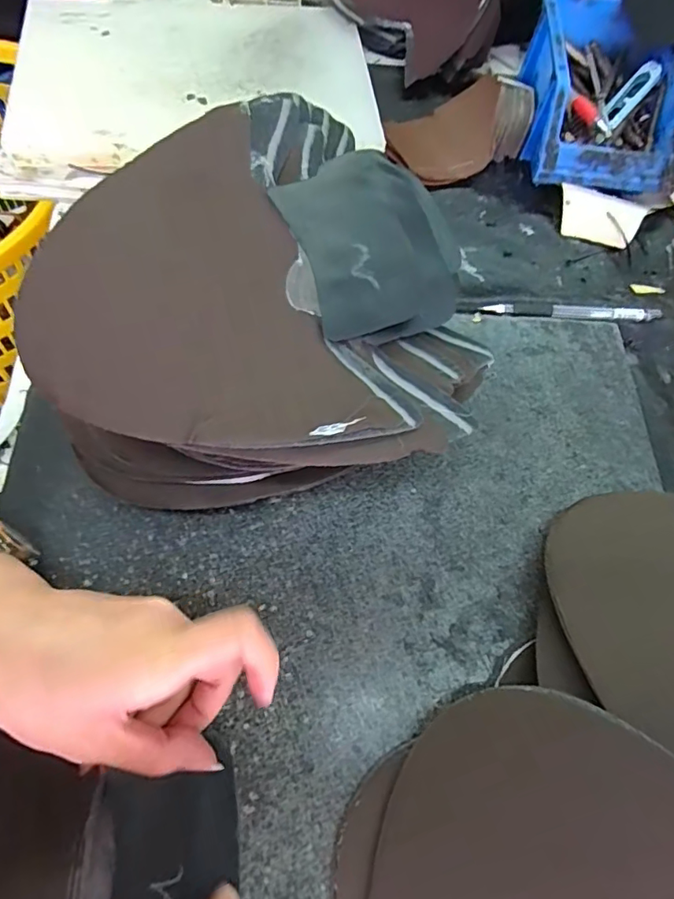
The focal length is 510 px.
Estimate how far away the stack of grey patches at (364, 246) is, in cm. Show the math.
Endpoints: (338, 157), (408, 336)
Real span: about 10.2 cm
Span in pixels = sqrt((408 - 338)^2 + (336 - 157)^2) = 192 px
Depth = focal length * real span / span in pixels = 510 * 10.2 / 192 = 27.1 cm
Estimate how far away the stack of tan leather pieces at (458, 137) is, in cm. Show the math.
Endpoints: (393, 157), (533, 89)
Real span: about 13.5 cm
Span in pixels = sqrt((533 - 393)^2 + (157 - 89)^2) = 156 px
Depth = focal length * real span / span in pixels = 510 * 13.5 / 156 = 44.1 cm
